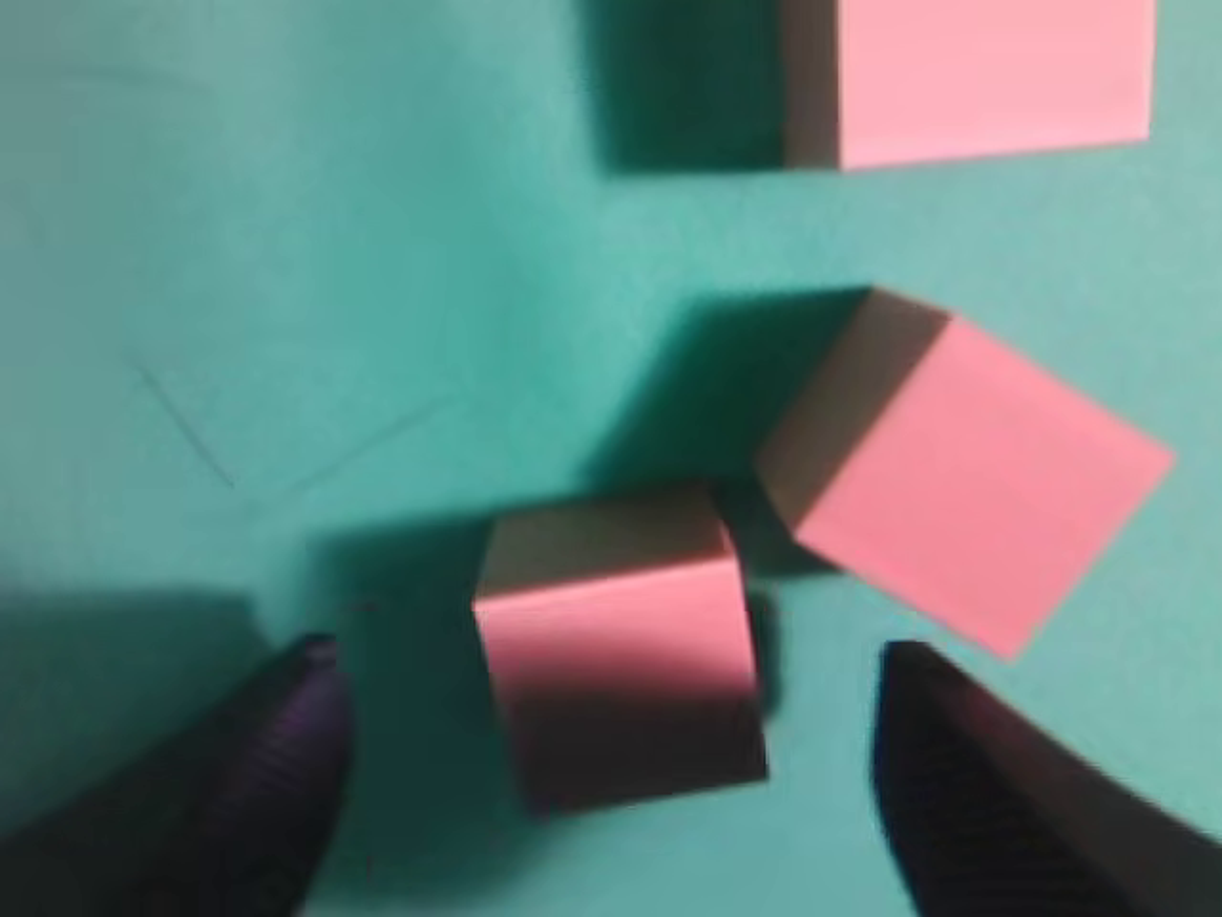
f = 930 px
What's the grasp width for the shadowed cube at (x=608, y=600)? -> ~3.0 centimetres
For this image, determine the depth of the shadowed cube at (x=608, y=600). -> ~10.6 centimetres
